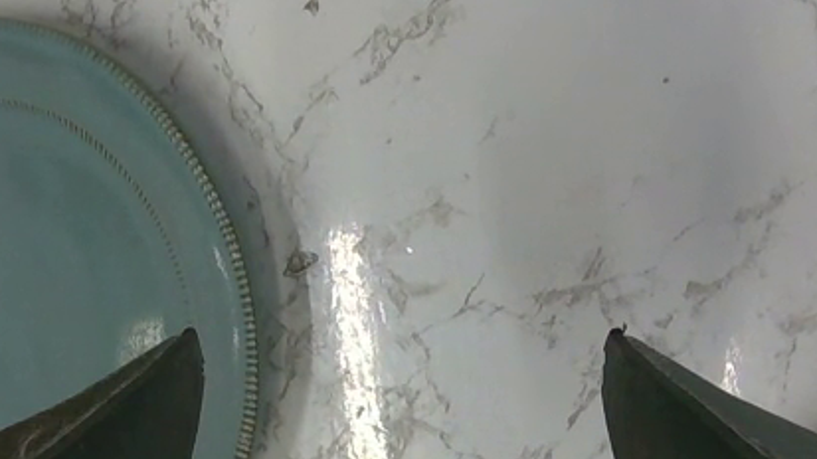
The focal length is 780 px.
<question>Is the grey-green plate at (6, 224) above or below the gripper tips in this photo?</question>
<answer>Above.</answer>
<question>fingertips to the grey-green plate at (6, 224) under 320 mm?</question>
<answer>Yes.</answer>
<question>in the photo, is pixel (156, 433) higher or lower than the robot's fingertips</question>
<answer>Lower.</answer>
